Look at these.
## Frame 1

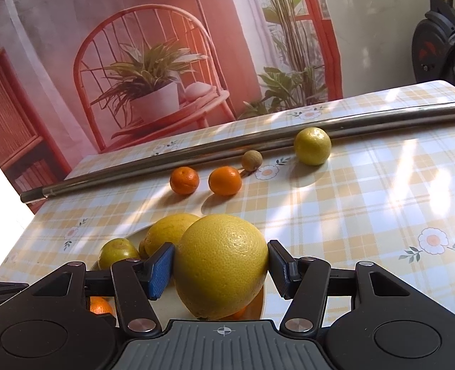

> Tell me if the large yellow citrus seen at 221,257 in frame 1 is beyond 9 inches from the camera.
No
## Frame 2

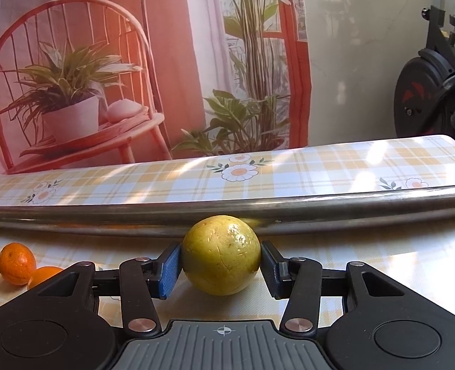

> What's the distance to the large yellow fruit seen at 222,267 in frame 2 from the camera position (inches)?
4.8
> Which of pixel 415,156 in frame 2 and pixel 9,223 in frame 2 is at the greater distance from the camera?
pixel 415,156 in frame 2
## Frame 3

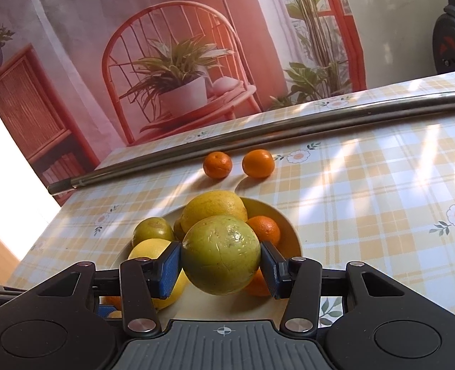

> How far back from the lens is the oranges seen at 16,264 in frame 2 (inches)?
6.4
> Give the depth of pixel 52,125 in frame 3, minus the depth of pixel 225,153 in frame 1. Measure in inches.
9.6
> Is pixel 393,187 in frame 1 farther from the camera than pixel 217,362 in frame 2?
Yes
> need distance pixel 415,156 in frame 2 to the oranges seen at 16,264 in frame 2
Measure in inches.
16.8
